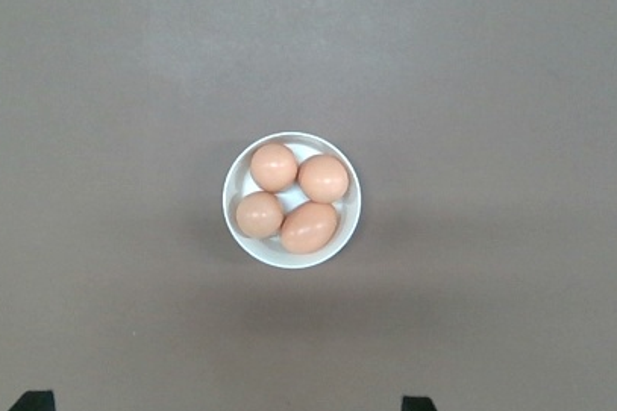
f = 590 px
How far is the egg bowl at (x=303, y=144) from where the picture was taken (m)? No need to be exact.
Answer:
I'd say 0.52m.
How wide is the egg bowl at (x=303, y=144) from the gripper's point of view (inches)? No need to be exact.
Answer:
5in or so.
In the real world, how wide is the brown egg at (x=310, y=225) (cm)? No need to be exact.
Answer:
5cm
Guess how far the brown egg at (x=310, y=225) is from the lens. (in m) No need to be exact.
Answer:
Close to 0.50m.
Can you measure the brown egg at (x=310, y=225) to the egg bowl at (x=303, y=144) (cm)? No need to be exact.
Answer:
It's about 7cm.
